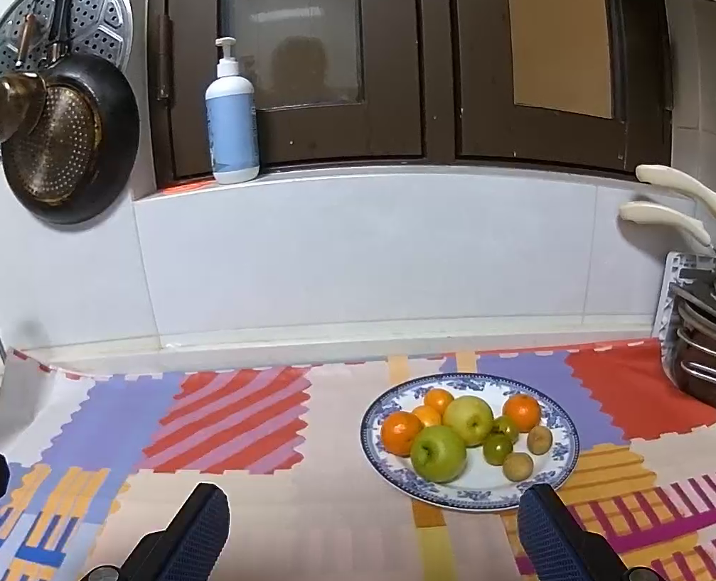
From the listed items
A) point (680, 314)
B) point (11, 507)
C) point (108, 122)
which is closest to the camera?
point (11, 507)

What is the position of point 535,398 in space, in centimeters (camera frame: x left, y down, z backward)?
(-20.0, 11.7, -45.3)

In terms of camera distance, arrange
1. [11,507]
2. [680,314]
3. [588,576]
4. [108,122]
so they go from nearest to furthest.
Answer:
1. [588,576]
2. [11,507]
3. [108,122]
4. [680,314]

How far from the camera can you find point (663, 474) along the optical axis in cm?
32.5

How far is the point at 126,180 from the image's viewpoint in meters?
0.485

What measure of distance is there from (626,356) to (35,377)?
84.2 cm

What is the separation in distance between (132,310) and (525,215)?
527mm

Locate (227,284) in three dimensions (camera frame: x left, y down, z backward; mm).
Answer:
(163, -11, -538)

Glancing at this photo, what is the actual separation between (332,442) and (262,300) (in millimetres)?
211

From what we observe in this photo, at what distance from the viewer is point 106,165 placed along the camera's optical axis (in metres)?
0.449

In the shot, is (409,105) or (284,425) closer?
(284,425)

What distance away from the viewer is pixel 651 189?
515mm

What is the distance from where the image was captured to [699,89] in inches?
17.55

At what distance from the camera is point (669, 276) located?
49.4 centimetres

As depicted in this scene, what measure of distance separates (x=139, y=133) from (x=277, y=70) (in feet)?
0.638

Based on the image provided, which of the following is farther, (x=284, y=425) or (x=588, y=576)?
(x=284, y=425)

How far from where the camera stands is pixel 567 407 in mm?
452

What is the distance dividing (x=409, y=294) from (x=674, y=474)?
37.4 cm

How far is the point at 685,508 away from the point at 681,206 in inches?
16.73

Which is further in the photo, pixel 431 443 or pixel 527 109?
pixel 527 109

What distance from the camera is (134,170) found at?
494 mm

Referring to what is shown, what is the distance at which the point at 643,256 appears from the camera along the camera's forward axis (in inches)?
20.77

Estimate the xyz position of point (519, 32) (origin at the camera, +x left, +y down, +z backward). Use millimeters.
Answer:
(-212, -367, -501)
